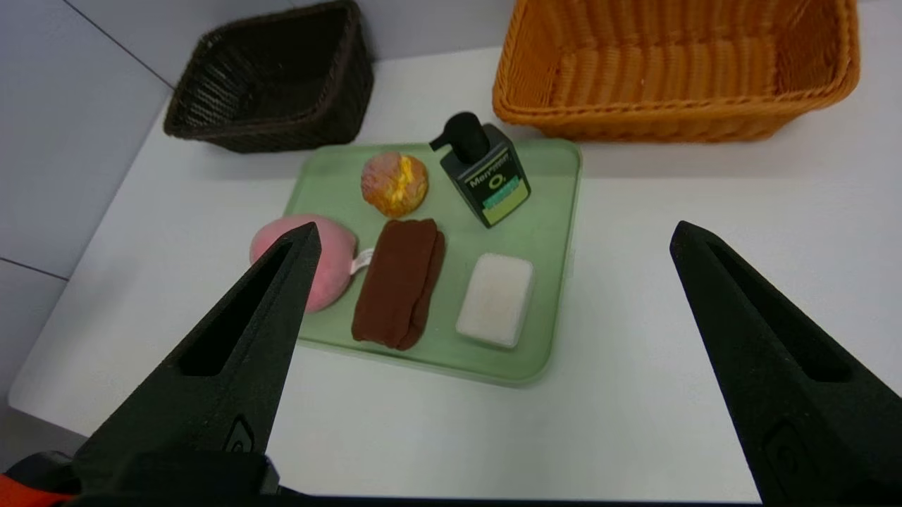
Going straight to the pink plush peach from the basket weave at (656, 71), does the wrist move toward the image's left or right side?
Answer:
left
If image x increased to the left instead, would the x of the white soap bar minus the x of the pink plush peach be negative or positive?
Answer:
negative
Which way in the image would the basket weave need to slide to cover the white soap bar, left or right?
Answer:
left
